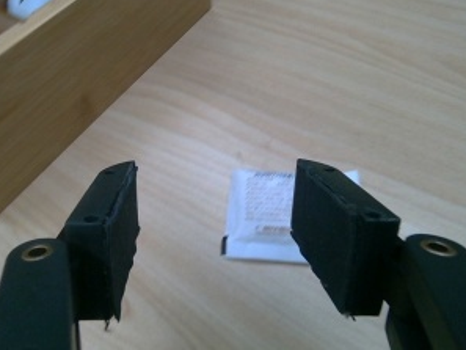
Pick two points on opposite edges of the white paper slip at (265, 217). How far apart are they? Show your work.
Physical size ≈ 4.6 cm
Edges: (263, 259), (269, 171)
Size in the image = √((269 - 263)² + (259 - 171)²) = 88 px
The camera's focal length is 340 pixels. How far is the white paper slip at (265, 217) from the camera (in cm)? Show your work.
Distance from the camera = focal length × physical size / size in the image = 340 × 4.6 / 88 = 17.8 cm
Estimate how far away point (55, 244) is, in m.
0.065
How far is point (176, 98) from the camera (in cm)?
22.8
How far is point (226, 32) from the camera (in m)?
0.262
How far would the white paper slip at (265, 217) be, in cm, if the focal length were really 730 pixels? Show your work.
Distance from the camera = focal length × physical size / size in the image = 730 × 4.6 / 88 = 38.2 cm
